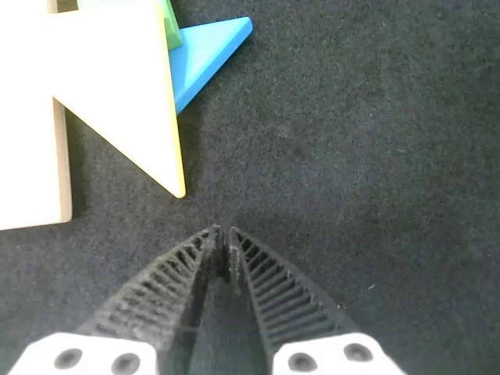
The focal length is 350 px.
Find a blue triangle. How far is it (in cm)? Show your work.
Position in the image: (208, 43)
Opposite edges: (182, 38), (217, 69)
Span in the image = √((217 - 182)² + (69 - 38)²) = 47 px
Actual span ≈ 1.8 cm
Depth = focal length × actual span / span in the image = 350 × 1.8 / 47 = 13.4 cm
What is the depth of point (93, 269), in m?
0.140
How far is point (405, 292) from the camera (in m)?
0.139
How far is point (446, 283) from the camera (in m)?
0.139
